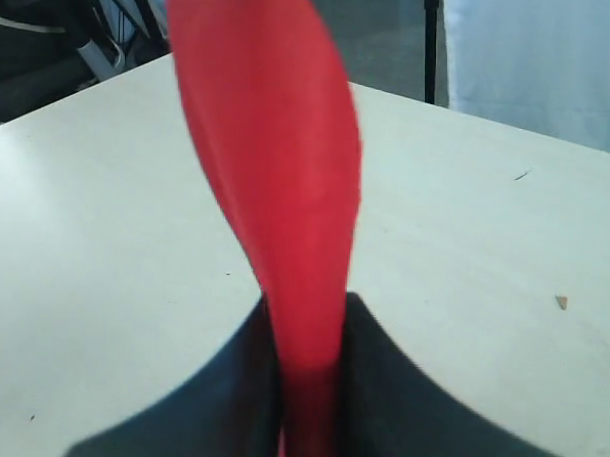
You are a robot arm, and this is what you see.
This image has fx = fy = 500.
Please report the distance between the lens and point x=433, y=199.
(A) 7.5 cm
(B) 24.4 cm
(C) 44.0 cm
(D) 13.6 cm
C

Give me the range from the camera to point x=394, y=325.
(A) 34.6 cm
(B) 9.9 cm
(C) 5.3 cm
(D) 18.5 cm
A

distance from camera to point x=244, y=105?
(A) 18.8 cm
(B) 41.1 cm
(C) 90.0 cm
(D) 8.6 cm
D

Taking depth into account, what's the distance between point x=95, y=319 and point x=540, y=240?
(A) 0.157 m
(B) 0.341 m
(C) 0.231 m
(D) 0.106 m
B

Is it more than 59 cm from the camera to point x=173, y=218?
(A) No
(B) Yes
A

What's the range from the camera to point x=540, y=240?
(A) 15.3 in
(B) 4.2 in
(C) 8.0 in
A

